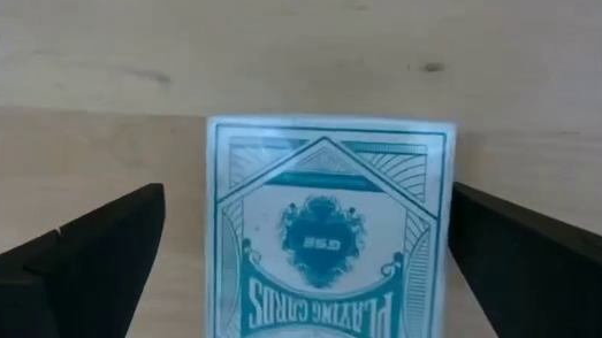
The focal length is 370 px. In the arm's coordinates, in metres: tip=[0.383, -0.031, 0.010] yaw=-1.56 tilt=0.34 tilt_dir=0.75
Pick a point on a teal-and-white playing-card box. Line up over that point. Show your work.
Teal-and-white playing-card box: pixel (329, 229)
Going straight down, the gripper lands at: (299, 196)
Offset right in the image ≈ 0.010 m
Offset up in the image ≈ -0.004 m
Image right, in the arm's axes = (cos(yaw), sin(yaw)) = (cos(-1.56), sin(-1.56)) = (0.011, -1.000)
Image up, in the arm's axes = (-sin(yaw), cos(yaw)) = (1.000, 0.011)
Move = offset right × image right + offset up × image up = 0.010 × (0.011, -1.000) + (-0.004) × (1.000, 0.011) = (-0.004, -0.010) m
New position = tip + move = (0.383, -0.031) + (-0.004, -0.010) = (0.379, -0.041) m
Distance to move = √((-0.004)² + (-0.010)²) = 0.011 m
Lined up before the move (within 0.02 m)? 0.011 < 0.02, so yes
